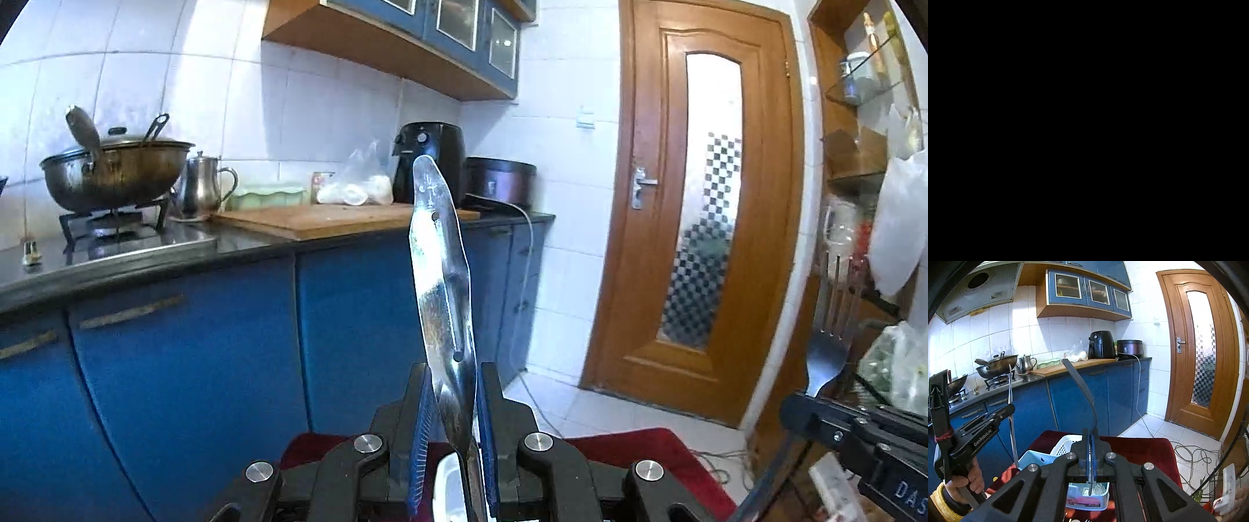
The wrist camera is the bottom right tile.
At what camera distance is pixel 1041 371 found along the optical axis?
0.75m

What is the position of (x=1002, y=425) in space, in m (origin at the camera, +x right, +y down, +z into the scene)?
(-0.477, 0.140, 0.550)

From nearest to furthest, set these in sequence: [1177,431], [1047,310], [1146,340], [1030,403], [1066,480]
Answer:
[1066,480] < [1030,403] < [1047,310] < [1177,431] < [1146,340]

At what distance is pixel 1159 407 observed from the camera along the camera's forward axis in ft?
4.67

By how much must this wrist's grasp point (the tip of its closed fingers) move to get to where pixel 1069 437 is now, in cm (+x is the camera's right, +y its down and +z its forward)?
(-6.3, 8.3, 25.3)

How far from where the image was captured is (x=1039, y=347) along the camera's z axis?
102.4 centimetres

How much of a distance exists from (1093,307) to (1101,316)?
14.23 inches

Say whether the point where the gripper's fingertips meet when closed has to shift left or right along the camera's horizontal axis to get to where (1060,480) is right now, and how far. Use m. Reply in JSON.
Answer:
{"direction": "left", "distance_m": 0.017}

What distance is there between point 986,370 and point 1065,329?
902 millimetres

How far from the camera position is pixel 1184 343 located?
2.948 ft

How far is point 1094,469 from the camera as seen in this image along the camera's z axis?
7.0 centimetres

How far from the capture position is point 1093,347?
1.11 m

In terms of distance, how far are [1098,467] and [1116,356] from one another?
142.2 centimetres

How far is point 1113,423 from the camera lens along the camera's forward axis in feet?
3.80

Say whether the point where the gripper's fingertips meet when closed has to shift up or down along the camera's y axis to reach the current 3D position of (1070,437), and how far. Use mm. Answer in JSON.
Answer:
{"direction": "down", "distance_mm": 82}

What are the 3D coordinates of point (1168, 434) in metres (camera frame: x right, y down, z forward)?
(0.910, 0.386, 1.144)

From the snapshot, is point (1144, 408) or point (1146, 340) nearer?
point (1146, 340)

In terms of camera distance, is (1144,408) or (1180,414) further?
(1144,408)

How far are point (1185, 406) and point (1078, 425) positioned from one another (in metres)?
1.24

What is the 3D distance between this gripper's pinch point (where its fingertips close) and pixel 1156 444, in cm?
39.0

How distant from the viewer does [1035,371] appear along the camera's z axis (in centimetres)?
80.0

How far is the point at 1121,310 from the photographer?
112.6 cm

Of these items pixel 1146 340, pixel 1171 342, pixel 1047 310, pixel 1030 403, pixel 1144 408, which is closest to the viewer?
pixel 1030 403

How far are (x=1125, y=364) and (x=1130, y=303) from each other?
0.98 m

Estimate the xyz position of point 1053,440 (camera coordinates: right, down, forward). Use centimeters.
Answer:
(-14.9, 17.2, 49.2)

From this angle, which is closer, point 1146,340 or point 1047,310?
point 1047,310

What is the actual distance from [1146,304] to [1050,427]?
166.1 centimetres
